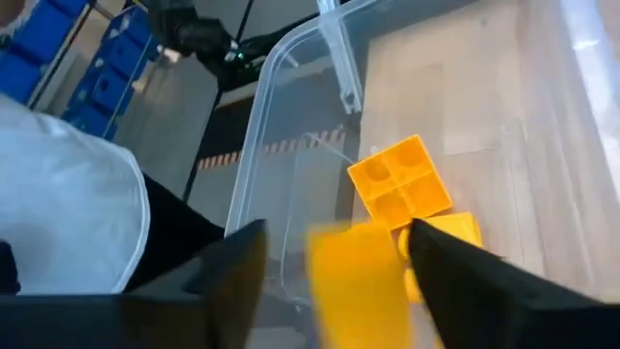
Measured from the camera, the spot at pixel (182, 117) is 247cm away.
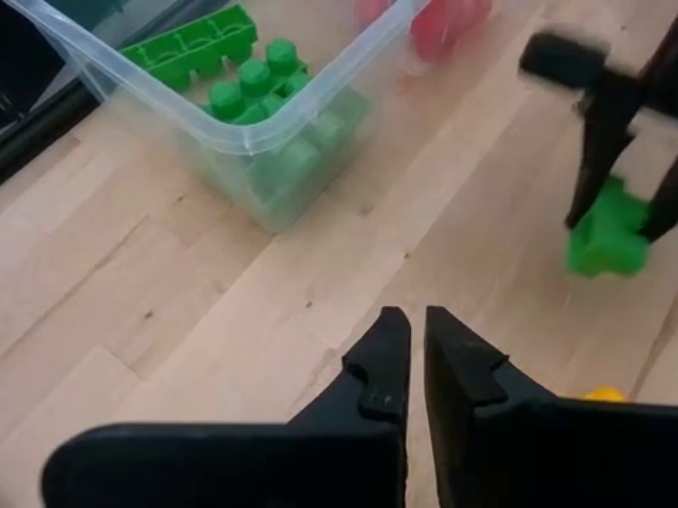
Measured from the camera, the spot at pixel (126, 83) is 24cm away.
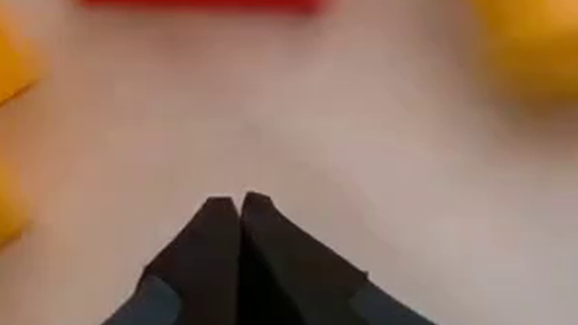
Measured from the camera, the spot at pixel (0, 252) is 12cm away.
